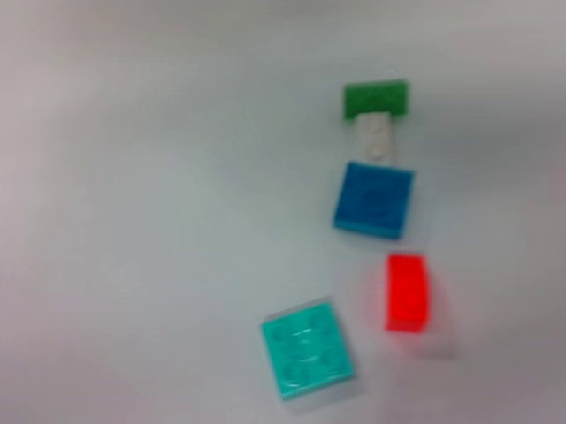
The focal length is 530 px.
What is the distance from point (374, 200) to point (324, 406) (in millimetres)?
91

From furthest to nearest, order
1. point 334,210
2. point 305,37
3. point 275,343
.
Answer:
point 305,37 > point 334,210 > point 275,343

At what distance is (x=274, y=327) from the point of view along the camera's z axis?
0.219 meters

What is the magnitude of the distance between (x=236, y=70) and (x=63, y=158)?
3.98 inches

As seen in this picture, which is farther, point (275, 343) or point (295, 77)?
point (295, 77)

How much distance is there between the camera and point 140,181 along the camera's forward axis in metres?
0.266

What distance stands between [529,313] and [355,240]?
0.078 metres

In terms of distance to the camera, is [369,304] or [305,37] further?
[305,37]

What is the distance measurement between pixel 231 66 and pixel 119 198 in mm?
94

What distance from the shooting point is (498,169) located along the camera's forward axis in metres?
0.255

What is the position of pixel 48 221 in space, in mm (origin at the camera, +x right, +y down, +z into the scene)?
(-115, 3, 260)

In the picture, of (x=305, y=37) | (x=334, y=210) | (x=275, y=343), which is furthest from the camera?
(x=305, y=37)

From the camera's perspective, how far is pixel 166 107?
0.931 feet

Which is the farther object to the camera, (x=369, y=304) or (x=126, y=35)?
(x=126, y=35)

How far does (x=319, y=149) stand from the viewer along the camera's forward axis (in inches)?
10.48

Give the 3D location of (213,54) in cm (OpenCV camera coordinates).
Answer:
(-4.1, -8.9, 29.7)

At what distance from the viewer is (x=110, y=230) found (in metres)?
0.256

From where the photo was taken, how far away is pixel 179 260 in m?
0.247

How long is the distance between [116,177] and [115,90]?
2.13 inches

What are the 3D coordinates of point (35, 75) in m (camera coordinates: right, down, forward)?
(-0.140, -0.078, 0.299)

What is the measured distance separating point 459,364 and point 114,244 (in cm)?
16.2

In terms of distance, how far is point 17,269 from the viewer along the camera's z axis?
0.250 m

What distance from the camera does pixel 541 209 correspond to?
0.802ft
